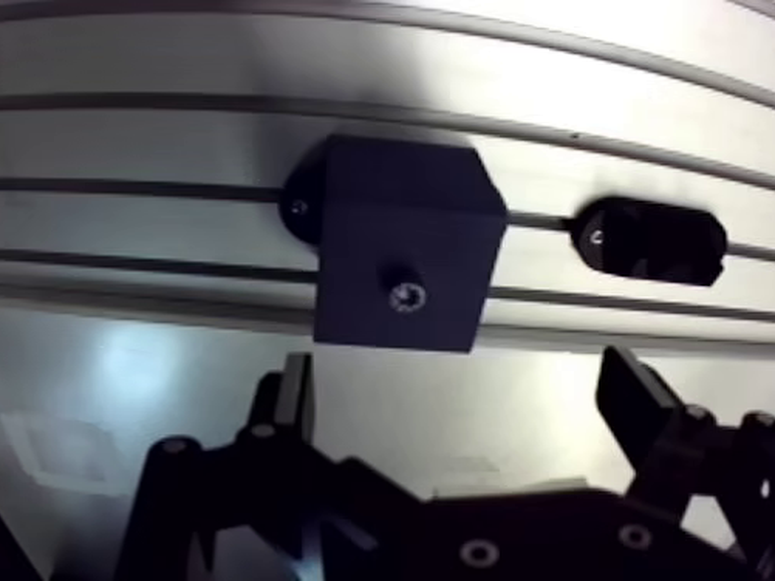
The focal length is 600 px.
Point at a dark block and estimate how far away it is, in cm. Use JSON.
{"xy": [413, 218], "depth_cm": 23.4}
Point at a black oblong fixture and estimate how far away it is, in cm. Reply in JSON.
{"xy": [641, 238], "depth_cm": 29.0}
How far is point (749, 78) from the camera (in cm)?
25.2
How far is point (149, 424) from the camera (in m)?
0.397
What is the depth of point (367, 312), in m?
0.262
